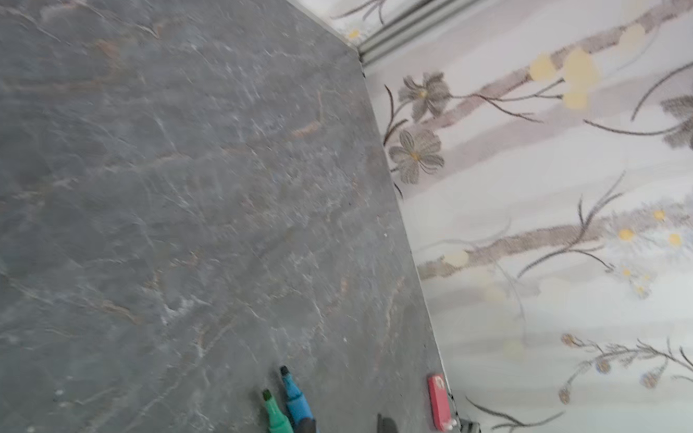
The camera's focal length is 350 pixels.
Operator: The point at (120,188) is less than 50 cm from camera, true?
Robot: Yes
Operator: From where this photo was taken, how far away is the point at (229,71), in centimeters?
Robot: 32.6
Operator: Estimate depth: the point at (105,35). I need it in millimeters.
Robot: 232
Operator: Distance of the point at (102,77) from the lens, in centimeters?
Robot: 22.2
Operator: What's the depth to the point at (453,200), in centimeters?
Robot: 66.9
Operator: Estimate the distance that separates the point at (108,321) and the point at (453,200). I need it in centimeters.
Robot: 59.2
